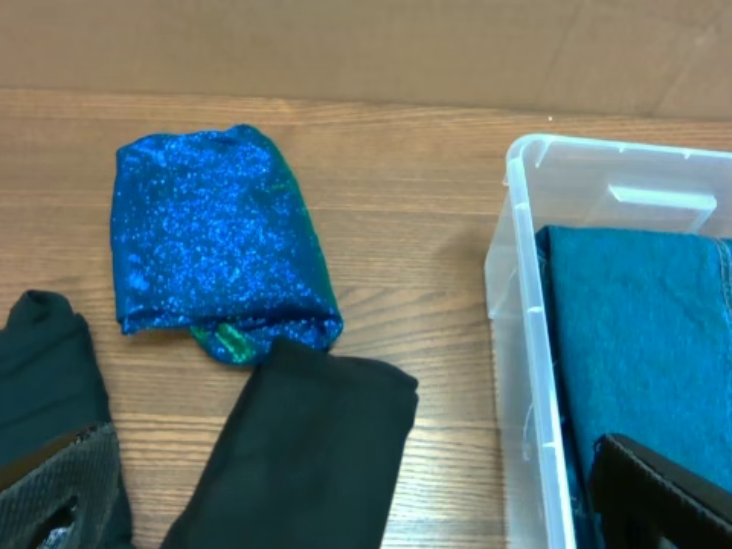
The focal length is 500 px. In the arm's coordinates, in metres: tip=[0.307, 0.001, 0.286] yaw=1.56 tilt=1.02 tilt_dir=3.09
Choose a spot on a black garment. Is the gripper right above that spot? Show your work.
Black garment: at (31, 383)
Where the gripper would land: (325, 548)
Offset right in the image ≈ -0.218 m
Offset up in the image ≈ 0.101 m
Image right, in the arm's axes = (cos(yaw), sin(yaw)) = (cos(1.56), sin(1.56)) = (0.011, 1.000)
Image up, in the arm's axes = (-sin(yaw), cos(yaw)) = (-1.000, 0.011)
Move = offset right × image right + offset up × image up = -0.218 × (0.011, 1.000) + 0.101 × (-1.000, 0.011) = (-0.103, -0.217) m
Goal = tip + move = (0.307, 0.001) + (-0.103, -0.217) = (0.204, -0.216) m
Distance to move = √((-0.103)² + (-0.217)²) = 0.240 m
Lined up (within 0.02 m)? 0.240 ≥ 0.02, so no
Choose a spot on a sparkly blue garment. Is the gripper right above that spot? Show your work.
Sparkly blue garment: at (220, 269)
Where the gripper would land: (325, 548)
Offset right in the image ≈ -0.089 m
Offset up in the image ≈ 0.190 m
Image right, in the arm's axes = (cos(yaw), sin(yaw)) = (cos(1.56), sin(1.56)) = (0.011, 1.000)
Image up, in the arm's axes = (-sin(yaw), cos(yaw)) = (-1.000, 0.011)
Move = offset right × image right + offset up × image up = -0.089 × (0.011, 1.000) + 0.190 × (-1.000, 0.011) = (-0.191, -0.087) m
Goal = tip + move = (0.307, 0.001) + (-0.191, -0.087) = (0.116, -0.086) m
Distance to move = √((-0.191)² + (-0.087)²) = 0.210 m
Lined up (within 0.02 m)? 0.210 ≥ 0.02, so no
